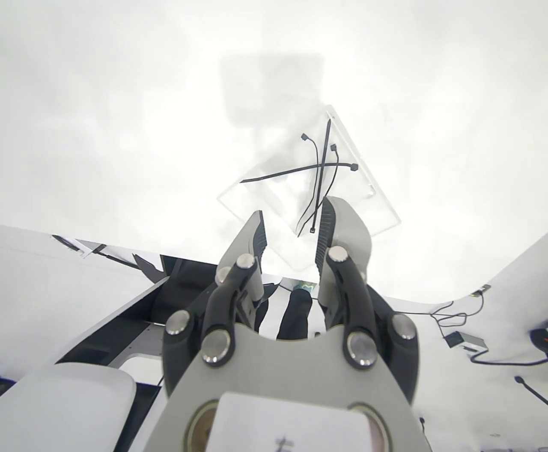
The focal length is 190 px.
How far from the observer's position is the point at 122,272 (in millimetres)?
1316

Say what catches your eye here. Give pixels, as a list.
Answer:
- clear tray [261, 191]

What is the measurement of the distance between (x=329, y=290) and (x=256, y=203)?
0.117m

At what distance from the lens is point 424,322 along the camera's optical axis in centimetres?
139.2

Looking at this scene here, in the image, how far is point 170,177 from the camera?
0.564ft

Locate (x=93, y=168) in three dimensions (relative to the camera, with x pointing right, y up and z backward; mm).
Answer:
(-177, 39, -171)

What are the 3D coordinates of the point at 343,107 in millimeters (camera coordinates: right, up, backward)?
(37, 73, -133)

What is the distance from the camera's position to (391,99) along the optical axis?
128mm

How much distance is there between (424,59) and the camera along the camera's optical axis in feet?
0.382

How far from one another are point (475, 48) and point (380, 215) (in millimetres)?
122

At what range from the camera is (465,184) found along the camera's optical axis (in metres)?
0.157

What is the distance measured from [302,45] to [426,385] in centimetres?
293.5

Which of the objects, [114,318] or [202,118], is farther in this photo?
[114,318]

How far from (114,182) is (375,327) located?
0.770 feet

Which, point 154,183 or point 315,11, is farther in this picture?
point 154,183

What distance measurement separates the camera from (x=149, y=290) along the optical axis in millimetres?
565

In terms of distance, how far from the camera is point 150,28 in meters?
0.117

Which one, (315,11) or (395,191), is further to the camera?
(395,191)
